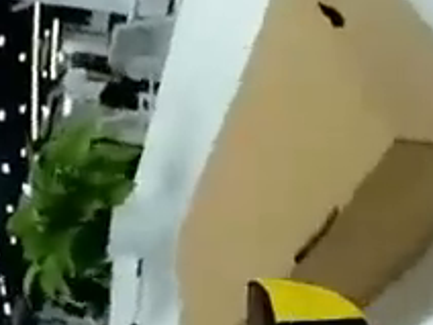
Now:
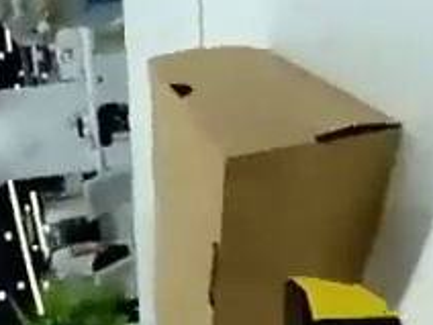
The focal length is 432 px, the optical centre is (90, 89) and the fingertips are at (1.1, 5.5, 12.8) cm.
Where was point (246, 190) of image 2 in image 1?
[390, 169]
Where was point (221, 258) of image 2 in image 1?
[334, 224]
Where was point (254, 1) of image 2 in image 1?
out of view
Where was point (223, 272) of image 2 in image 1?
[328, 236]
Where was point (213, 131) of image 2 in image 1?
[372, 92]
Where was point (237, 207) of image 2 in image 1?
[375, 182]
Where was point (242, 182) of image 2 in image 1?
[391, 162]
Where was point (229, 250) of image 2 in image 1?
[346, 218]
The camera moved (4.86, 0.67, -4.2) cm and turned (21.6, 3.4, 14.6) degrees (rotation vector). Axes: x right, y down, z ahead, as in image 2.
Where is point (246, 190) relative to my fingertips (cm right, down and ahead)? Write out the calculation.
In image 1: (390, 169)
Lens distortion: too large to triangulate
Estimated depth ≈ 16.0 cm
Right of the camera ≈ 6.2 cm
Down from the camera ≈ 4.0 cm
From the fingertips = (right, down, depth) - fingertips = (6.2, 4.0, 16.0) - (1.1, 5.5, 12.8) = (5.1, -1.5, 3.2) cm
Between the fingers? no
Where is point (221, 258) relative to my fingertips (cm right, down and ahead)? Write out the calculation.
In image 1: (334, 224)
Lens distortion: too large to triangulate
Estimated depth ≈ 16.9 cm
Right of the camera ≈ 5.6 cm
Down from the camera ≈ 7.3 cm
From the fingertips = (right, down, depth) - fingertips = (5.6, 7.3, 16.9) - (1.1, 5.5, 12.8) = (4.5, 1.8, 4.1) cm
Between the fingers? no
